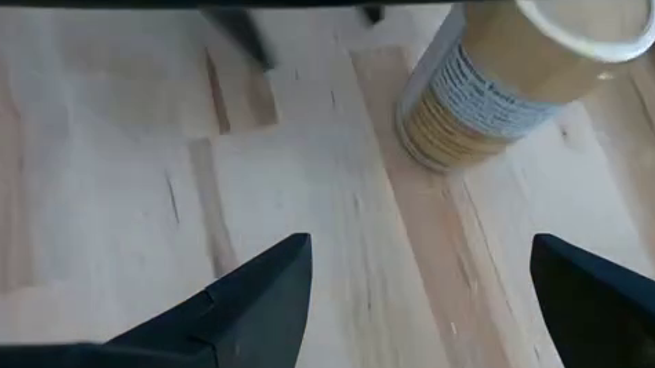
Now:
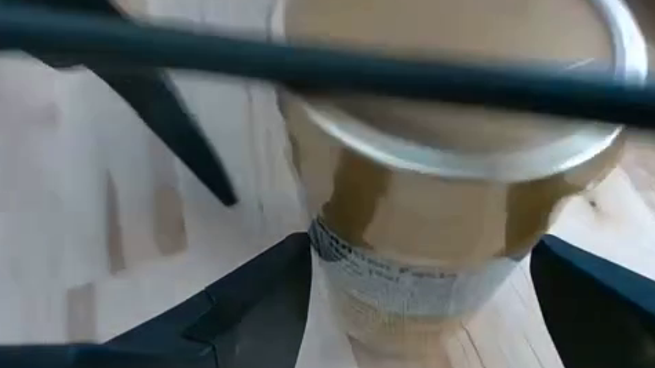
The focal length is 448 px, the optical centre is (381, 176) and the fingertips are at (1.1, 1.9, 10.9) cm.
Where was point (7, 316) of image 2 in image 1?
[143, 159]
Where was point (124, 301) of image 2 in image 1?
[236, 159]
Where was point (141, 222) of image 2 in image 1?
[238, 94]
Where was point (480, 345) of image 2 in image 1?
[478, 207]
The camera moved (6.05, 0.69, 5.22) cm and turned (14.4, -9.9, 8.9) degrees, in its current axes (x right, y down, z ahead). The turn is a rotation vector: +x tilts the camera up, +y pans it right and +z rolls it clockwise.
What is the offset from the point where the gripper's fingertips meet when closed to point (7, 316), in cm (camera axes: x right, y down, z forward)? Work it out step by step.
Same point in image 1: (143, 159)
Lens distortion: small
Without the rotation = (143, 159) rotated by (-14.4, 9.9, -8.9) degrees = (238, 300)
Disparity in x = 238 − 7 = 231 px
Pixels from centre = 238 − 381 = -143 px
Depth = (focal length × move right − pixels from centre × move ahead) ÷ disparity = (448 × 6.05 − (-143) × 5.22) ÷ 231 = (2710.4 − (-746.46)) ÷ 231 = 3456.86 ÷ 231 = 15.0 cm
Right of the camera ≈ -12.7 cm
Down from the camera ≈ 4.7 cm
From the fingertips = (right, down, depth) − fingertips = (-12.7, 4.7, 15.0) − (1.1, 1.9, 10.9) = (-13.8, 2.8, 4.1) cm
Is that point where the fingertips would close? no
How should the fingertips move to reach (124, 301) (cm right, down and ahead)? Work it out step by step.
Same point in image 1: (236, 159)
Lens distortion: small
Without the rotation = (236, 159) rotated by (-14.4, 9.9, -8.9) degrees = (323, 288)
Disparity in x = 323 − 124 = 199 px
Pixels from centre = 323 − 381 = -58 px
Depth = (focal length × move right − pixels from centre × move ahead) ÷ disparity = (448 × 6.05 − (-58) × 5.22) ÷ 199 = (2710.4 − (-302.76)) ÷ 199 = 3013.16 ÷ 199 = 15.1 cm
Right of the camera = (x − centre x) × depth ÷ focal length = (124 − 381) × 15.1 ÷ 448 = -8.7 cm
Down from the camera = (y − centre y) × depth ÷ focal length = (301 − 176) × 15.1 ÷ 448 = 4.2 cm
From the fingertips = (right, down, depth) − fingertips = (-8.7, 4.2, 15.1) − (1.1, 1.9, 10.9) = (-9.8, 2.3, 4.2) cm
Is that point where the fingertips would close? no
